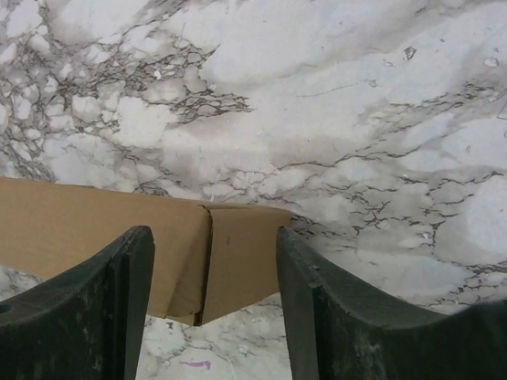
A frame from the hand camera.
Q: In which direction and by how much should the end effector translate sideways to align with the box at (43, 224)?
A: left 97 millimeters
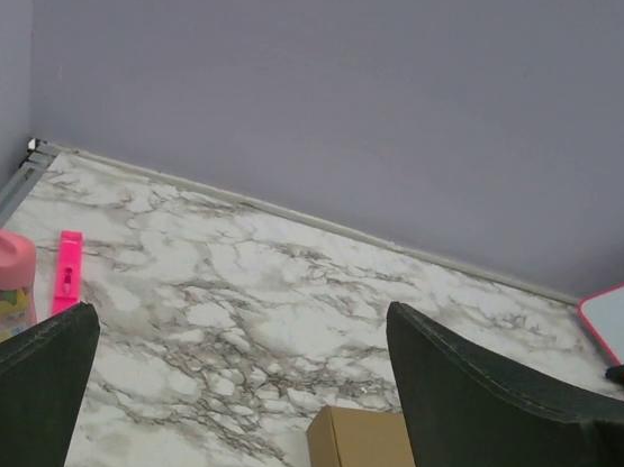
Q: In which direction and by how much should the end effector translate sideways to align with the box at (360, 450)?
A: right 95 millimeters
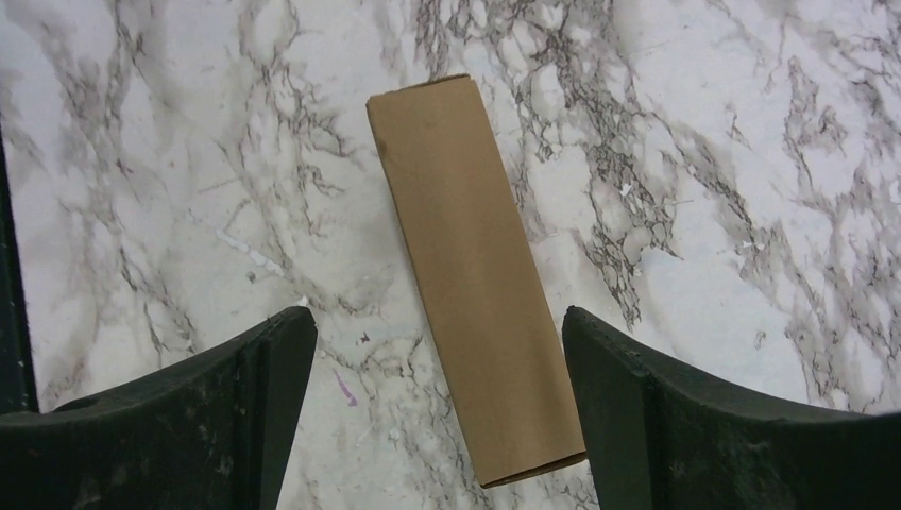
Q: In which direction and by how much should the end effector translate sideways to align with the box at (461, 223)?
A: right 9 millimeters
